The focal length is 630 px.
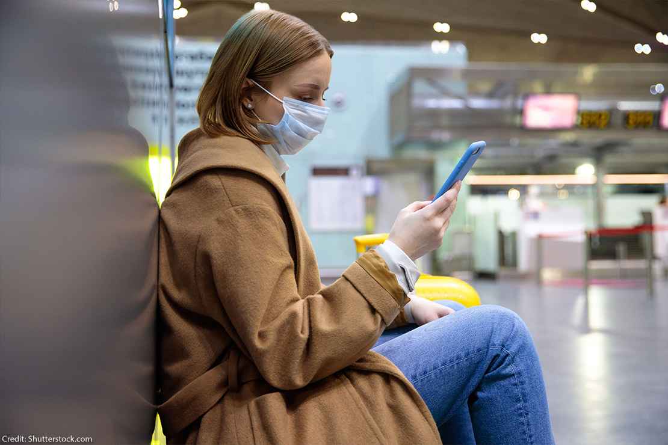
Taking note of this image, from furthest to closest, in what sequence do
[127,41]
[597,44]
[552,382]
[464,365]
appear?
[597,44], [552,382], [464,365], [127,41]

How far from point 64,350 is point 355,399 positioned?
651 millimetres

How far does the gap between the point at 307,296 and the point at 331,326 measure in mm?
82

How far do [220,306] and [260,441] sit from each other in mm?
206

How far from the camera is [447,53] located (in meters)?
10.0

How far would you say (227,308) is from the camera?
918 mm

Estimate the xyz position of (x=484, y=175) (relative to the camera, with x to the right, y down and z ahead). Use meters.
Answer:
(3.68, -1.16, 15.52)

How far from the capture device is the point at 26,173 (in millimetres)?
330

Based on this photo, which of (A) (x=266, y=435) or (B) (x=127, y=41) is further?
(A) (x=266, y=435)

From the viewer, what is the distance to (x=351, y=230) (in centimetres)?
916

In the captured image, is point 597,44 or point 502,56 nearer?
point 597,44

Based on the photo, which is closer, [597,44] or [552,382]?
[552,382]

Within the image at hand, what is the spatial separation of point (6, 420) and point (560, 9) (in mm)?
5208

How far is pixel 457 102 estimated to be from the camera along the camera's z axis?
9688mm

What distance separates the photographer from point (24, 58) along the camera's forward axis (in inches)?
13.0

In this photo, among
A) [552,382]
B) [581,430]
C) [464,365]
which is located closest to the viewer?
[464,365]

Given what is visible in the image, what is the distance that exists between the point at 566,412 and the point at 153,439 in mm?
2023

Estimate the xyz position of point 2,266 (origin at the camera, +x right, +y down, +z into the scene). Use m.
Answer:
(-0.16, 0.02, 0.30)

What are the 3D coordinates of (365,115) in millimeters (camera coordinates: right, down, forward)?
(487, -1657, 9758)

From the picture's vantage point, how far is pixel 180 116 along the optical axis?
6.50 metres

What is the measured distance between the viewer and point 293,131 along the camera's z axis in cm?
121

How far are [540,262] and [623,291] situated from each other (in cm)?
240

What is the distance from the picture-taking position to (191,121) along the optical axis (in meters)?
6.53
